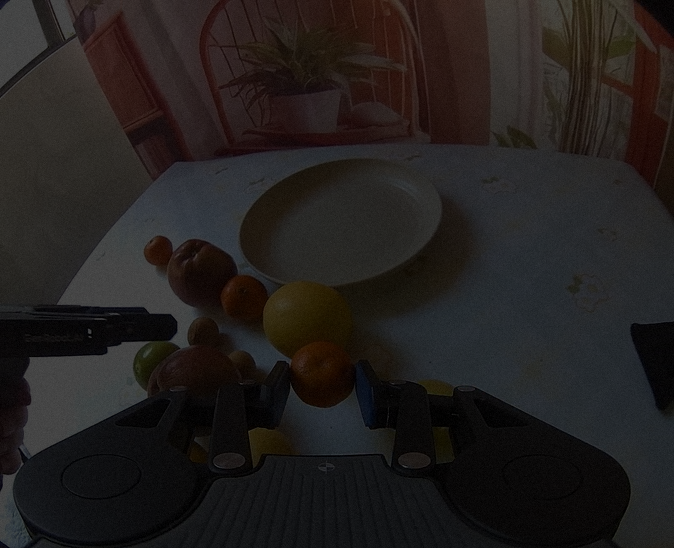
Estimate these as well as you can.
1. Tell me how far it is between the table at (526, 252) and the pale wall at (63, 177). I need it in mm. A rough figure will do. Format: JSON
{"value_mm": 1171}
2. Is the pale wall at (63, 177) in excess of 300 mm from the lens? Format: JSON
{"value": true}
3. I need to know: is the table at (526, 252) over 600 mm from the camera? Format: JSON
{"value": false}
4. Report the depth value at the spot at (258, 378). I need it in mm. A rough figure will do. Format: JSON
{"value_mm": 228}
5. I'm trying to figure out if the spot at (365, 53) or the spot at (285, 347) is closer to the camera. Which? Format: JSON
{"value": "spot at (285, 347)"}
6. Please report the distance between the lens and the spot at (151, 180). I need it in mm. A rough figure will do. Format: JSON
{"value_mm": 785}
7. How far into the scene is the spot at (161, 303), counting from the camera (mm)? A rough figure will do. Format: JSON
{"value_mm": 310}
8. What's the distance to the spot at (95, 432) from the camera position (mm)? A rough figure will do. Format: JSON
{"value_mm": 56}
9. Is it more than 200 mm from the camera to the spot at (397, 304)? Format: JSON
{"value": true}
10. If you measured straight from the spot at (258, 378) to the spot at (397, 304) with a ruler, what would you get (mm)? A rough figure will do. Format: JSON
{"value_mm": 121}
